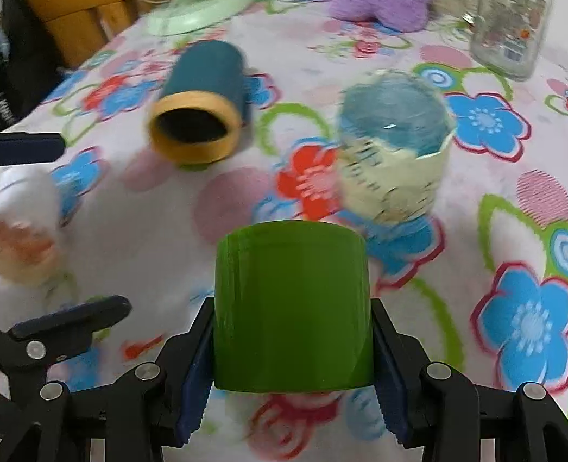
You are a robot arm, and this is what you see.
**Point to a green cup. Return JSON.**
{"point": [292, 305]}

